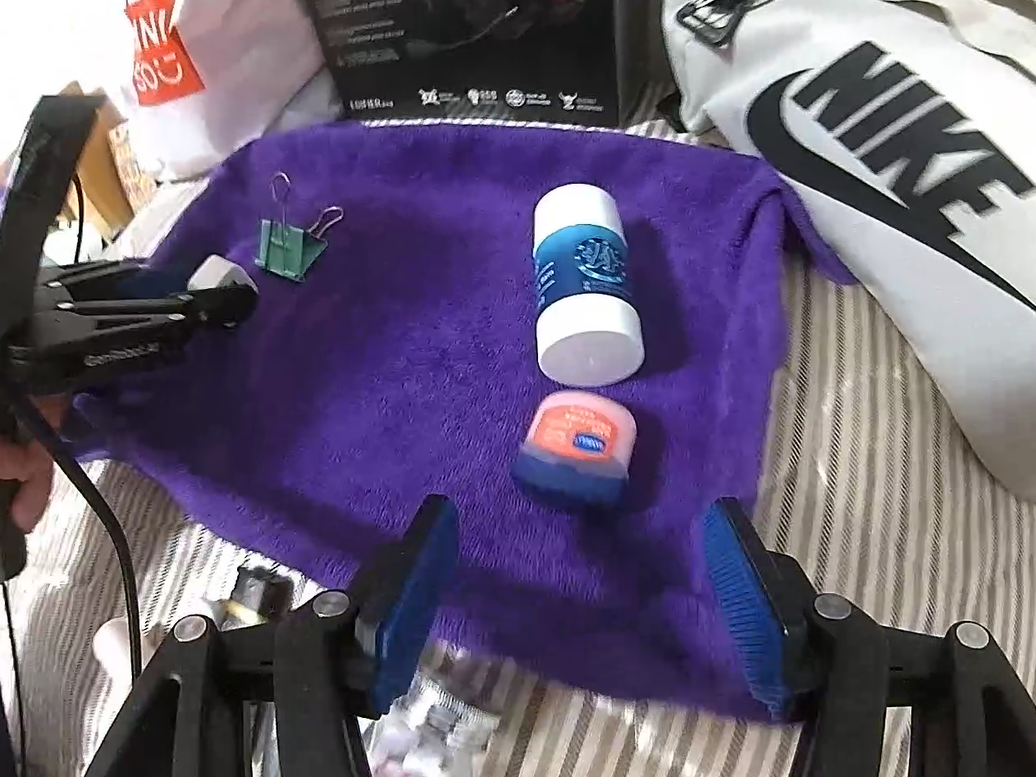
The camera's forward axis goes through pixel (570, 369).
With axes x forward, y right, z down, give the vector in centimetres that goes from the camera to the small orange-lidded blue balm jar.
Answer: (14.8, -0.3, 2.4)
